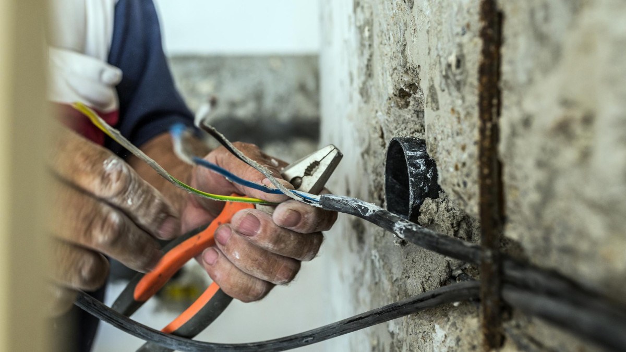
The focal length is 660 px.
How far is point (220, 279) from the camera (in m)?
0.494
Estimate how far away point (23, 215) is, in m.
0.275
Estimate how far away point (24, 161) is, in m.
0.274
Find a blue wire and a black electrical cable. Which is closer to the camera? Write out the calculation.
Blue wire: pixel (226, 173), depth ~ 39.1 cm
Black electrical cable: pixel (401, 227), depth ~ 33.8 cm
Compare the depths: 33.8 < 39.1
Closer to the camera: black electrical cable
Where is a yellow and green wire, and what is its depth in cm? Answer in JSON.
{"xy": [153, 162], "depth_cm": 35.6}
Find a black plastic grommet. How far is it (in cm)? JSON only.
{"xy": [409, 177], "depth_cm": 39.3}
